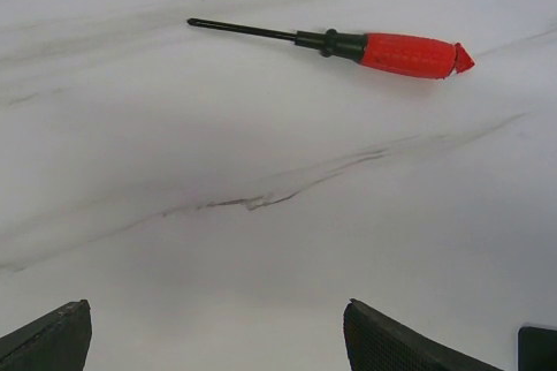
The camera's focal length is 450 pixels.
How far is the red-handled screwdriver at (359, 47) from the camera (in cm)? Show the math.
Actual size: about 18.7 cm
Edge pixels: (187, 21), (473, 65)
Apparent size = sqrt((473 - 187)^2 + (65 - 21)^2) = 289 px
Depth = focal length * actual size / apparent size = 450 * 18.7 / 289 = 29.1 cm
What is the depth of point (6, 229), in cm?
24.7
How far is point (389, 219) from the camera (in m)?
0.269
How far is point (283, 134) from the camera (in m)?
0.274
